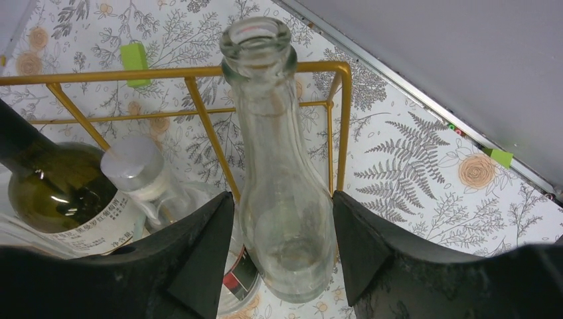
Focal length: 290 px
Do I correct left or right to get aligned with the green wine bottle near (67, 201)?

left

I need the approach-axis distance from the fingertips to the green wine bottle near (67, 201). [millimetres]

29

